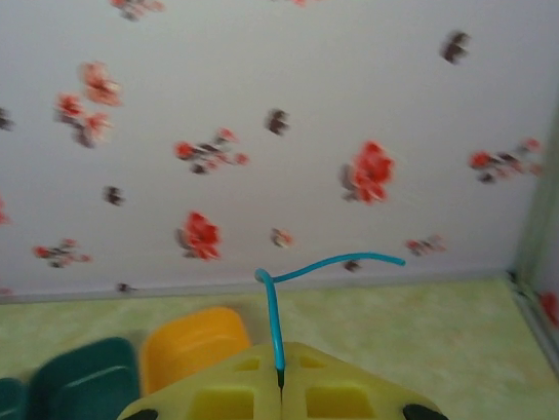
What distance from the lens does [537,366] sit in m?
0.588

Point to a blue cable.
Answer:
(274, 318)

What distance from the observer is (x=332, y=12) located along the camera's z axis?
52.8 centimetres

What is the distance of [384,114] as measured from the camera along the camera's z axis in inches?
23.83

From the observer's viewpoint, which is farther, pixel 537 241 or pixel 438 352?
pixel 537 241

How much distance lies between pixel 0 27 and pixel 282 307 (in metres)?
0.629

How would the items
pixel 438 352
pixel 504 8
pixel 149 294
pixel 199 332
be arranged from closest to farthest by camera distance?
pixel 504 8 → pixel 438 352 → pixel 199 332 → pixel 149 294

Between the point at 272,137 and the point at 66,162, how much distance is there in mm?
365

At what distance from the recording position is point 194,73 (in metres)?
0.585

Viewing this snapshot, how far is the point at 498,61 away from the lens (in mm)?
551

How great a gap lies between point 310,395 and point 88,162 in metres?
0.707

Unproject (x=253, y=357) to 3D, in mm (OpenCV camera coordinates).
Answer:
(-5, 31, 83)

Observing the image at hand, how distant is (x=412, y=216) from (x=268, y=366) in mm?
672

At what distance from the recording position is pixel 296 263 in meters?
0.785

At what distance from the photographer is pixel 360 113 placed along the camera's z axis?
1.989 ft

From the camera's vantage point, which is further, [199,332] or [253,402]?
[199,332]

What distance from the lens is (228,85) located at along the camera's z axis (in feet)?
1.948

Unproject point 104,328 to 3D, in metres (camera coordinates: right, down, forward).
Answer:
(-0.336, 0.226, 0.756)
